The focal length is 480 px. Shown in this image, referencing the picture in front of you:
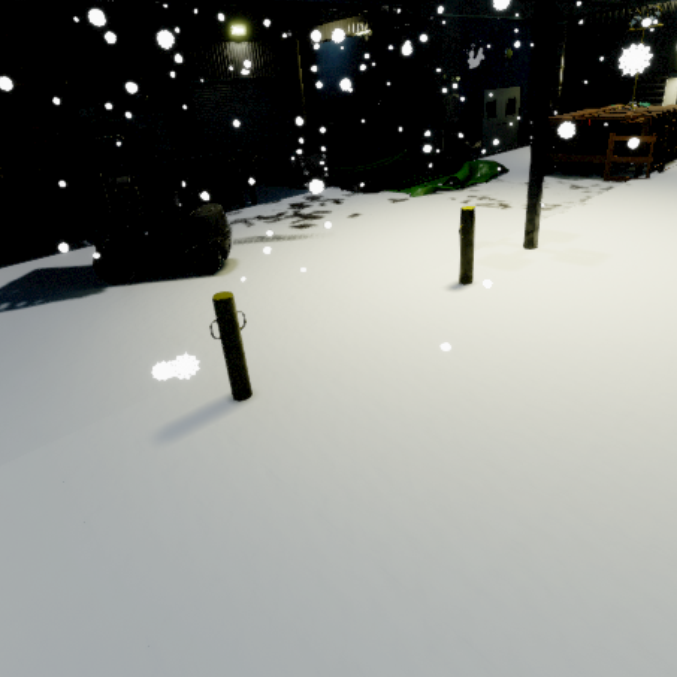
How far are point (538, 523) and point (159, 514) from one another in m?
2.79

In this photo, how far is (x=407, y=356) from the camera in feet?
18.3

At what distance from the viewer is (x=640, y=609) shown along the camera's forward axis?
9.33ft

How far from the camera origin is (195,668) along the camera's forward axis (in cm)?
277

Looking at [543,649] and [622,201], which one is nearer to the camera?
[543,649]

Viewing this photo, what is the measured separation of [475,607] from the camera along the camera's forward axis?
2.93 meters

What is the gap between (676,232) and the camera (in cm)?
868

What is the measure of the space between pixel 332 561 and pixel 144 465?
1.98 m

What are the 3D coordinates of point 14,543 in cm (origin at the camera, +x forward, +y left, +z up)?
(365, 241, -151)

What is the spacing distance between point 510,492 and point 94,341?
19.6ft

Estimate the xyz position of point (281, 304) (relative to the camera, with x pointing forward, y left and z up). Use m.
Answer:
(7.62, 0.91, 0.57)

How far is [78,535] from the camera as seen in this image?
366 centimetres

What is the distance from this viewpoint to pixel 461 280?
7342 mm

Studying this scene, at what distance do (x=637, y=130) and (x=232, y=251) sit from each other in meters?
14.1

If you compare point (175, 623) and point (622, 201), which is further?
point (622, 201)

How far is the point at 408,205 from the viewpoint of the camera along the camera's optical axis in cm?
1307

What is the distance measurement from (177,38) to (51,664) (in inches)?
791

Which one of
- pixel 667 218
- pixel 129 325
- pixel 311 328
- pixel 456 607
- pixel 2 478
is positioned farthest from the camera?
pixel 667 218

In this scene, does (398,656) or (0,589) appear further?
(0,589)

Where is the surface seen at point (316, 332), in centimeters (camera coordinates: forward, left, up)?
(630, 29, 10)

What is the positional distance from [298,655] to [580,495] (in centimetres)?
224

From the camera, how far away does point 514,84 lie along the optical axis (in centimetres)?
2016

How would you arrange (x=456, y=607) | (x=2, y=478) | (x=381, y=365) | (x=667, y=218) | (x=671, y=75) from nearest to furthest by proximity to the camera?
(x=456, y=607)
(x=2, y=478)
(x=381, y=365)
(x=667, y=218)
(x=671, y=75)
